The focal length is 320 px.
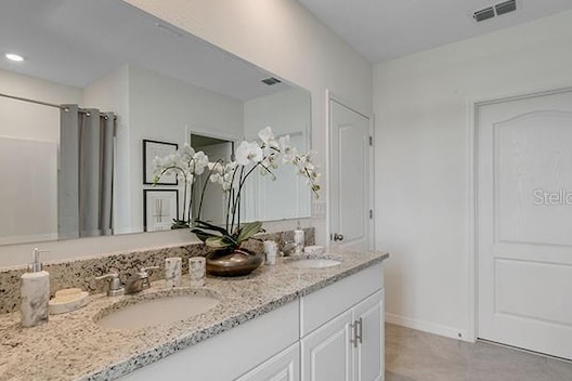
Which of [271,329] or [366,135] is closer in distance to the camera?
[271,329]

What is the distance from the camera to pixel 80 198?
110 cm

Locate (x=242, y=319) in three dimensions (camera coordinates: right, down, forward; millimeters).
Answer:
(-130, 380, 926)

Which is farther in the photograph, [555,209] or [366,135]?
[366,135]

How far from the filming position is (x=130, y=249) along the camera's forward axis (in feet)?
4.09

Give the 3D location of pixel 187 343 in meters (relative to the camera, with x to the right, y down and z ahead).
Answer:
(-0.24, 0.38, 0.77)

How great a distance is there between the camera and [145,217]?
1.31 metres

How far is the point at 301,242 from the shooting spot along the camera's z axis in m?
1.99

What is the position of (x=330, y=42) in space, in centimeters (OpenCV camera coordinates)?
(35, -117, 257)

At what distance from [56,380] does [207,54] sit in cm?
143

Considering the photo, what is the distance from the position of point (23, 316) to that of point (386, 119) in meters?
3.05

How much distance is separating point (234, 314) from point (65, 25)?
1.13 m

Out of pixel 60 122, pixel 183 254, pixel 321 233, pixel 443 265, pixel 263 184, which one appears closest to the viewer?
pixel 60 122

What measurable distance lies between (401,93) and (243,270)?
248cm

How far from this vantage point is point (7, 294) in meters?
0.90

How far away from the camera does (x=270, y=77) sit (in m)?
1.94

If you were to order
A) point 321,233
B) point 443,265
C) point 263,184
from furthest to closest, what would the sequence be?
point 443,265, point 321,233, point 263,184

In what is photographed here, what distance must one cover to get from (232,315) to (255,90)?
135 cm

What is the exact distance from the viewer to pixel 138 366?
67 centimetres

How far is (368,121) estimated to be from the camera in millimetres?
3144

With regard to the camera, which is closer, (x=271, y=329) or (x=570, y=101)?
(x=271, y=329)

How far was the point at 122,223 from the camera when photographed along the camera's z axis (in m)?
1.22

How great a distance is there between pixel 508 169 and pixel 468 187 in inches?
12.4
